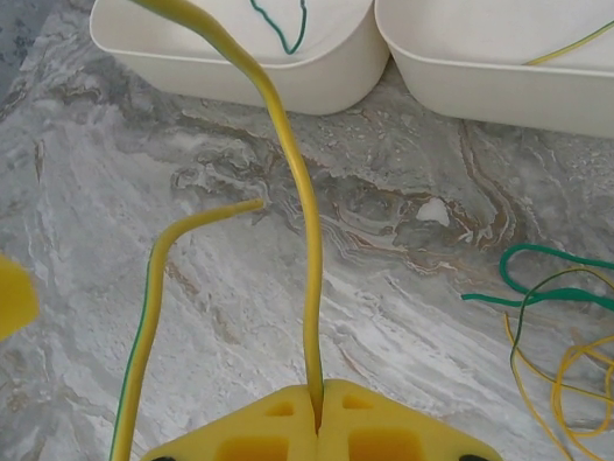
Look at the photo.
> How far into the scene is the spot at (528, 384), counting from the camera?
9.8 inches
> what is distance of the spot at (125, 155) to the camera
16.8 inches
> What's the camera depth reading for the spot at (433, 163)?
12.3 inches
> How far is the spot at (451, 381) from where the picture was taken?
10.4 inches
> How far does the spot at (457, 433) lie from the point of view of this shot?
2.7 inches
